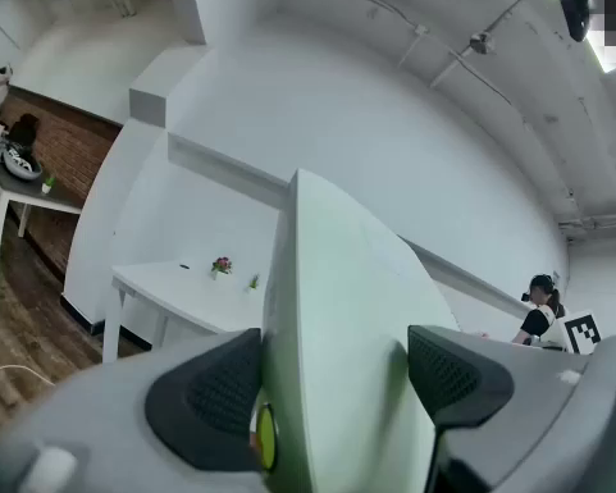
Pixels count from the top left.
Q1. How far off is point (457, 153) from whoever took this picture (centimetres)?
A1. About 139.7 centimetres from the camera.

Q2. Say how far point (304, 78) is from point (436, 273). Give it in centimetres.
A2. roughly 203.9 centimetres

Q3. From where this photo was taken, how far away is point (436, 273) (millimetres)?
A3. Maybe 1530 millimetres.

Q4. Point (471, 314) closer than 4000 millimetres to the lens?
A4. Yes

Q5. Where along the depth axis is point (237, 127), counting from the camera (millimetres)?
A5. Somewhere near 1175 millimetres.

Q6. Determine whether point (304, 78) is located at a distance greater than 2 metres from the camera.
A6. No

